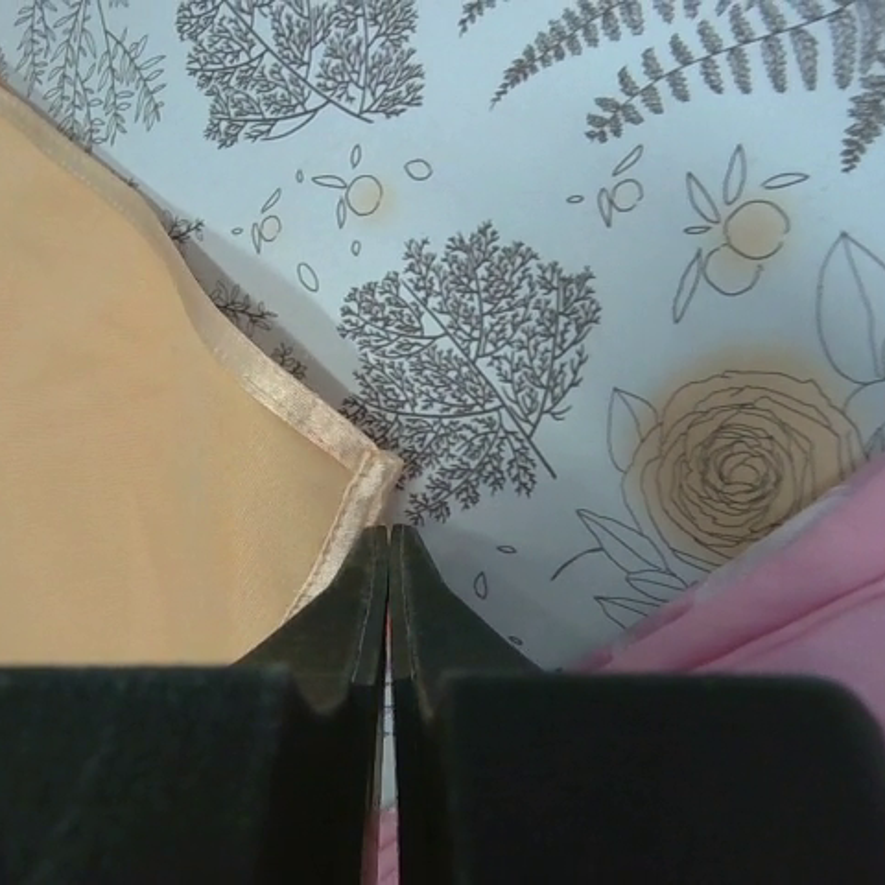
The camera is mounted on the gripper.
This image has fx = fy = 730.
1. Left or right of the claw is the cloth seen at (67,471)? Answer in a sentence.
Horizontally, the cloth seen at (67,471) is offset from the gripper to the left.
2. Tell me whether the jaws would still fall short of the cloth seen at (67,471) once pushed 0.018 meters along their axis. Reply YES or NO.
YES
